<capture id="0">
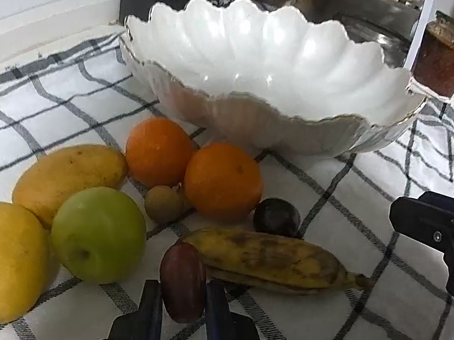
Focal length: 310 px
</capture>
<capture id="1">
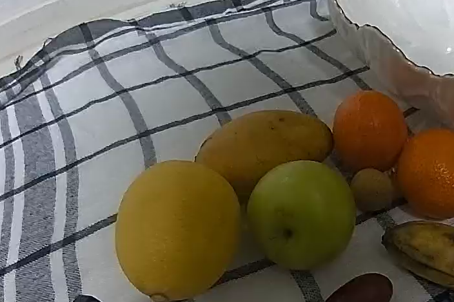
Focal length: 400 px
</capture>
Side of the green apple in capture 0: left.
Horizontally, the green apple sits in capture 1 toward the right.
